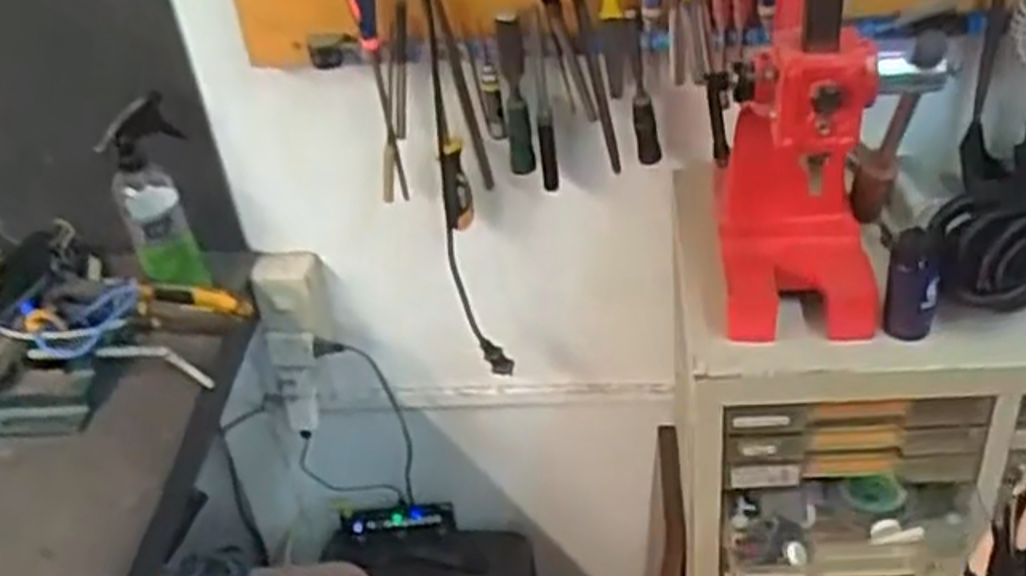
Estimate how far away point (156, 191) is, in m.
1.149
